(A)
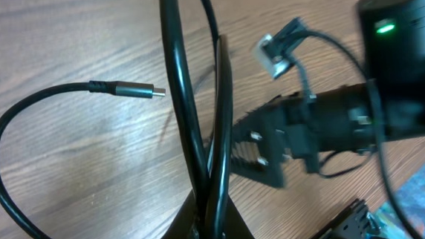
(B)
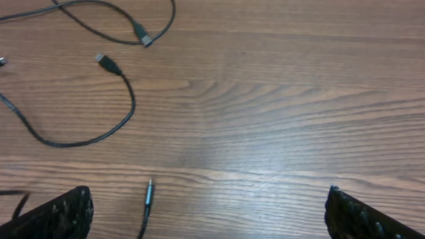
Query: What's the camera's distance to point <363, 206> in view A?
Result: 559mm.
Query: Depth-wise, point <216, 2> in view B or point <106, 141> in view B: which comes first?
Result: Point <106, 141> in view B.
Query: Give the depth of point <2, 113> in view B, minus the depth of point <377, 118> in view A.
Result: 131mm.
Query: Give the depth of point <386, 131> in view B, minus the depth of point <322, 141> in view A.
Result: 110mm.
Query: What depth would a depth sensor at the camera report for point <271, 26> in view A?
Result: 538mm.
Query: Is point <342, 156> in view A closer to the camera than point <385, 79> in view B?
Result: No.
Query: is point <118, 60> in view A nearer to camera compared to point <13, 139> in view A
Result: No.
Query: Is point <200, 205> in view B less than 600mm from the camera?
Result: Yes.
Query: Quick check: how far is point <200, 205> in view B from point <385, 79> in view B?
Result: 315mm.
